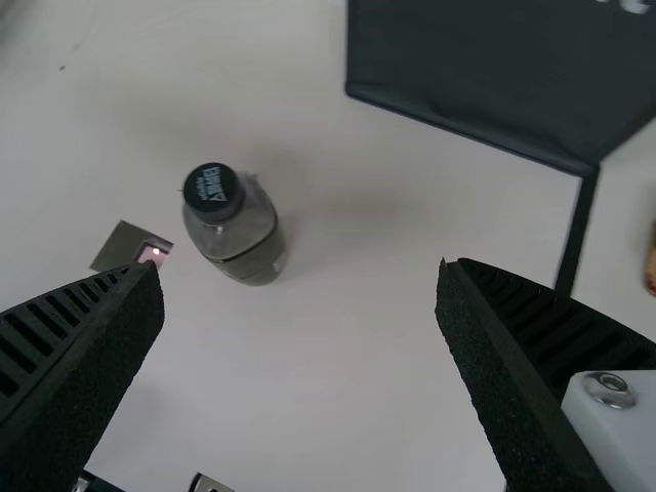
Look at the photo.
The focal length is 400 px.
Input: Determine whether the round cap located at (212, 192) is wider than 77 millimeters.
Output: nope
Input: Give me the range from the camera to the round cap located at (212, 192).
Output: Roughly 265 millimeters from the viewpoint.
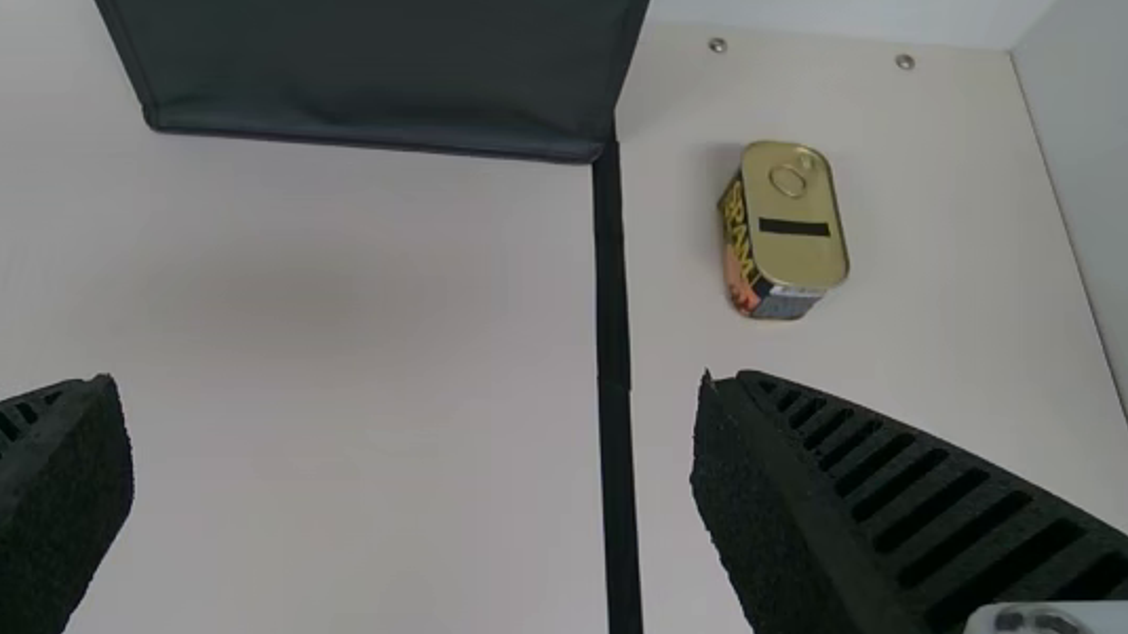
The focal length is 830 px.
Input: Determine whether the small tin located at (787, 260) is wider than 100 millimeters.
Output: nope
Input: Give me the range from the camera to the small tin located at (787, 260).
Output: Roughly 462 millimeters from the viewpoint.
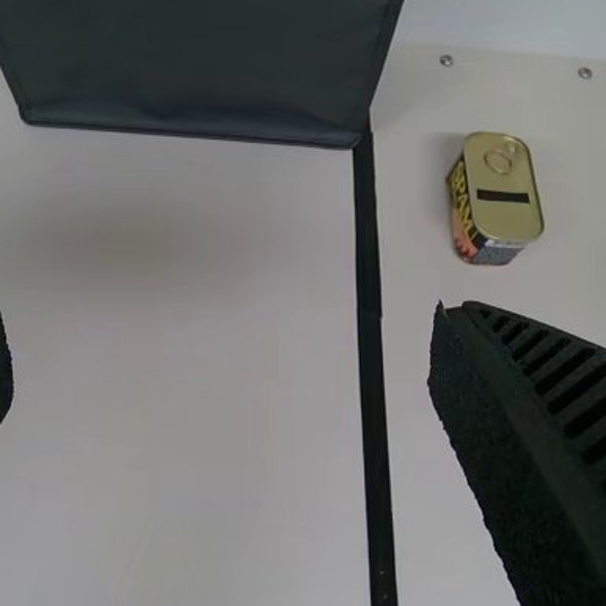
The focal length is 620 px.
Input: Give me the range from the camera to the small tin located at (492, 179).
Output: Roughly 481 millimeters from the viewpoint.
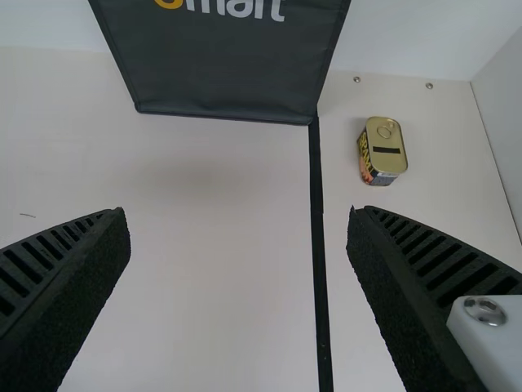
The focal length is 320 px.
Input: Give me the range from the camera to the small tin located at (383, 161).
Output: Roughly 463 millimeters from the viewpoint.
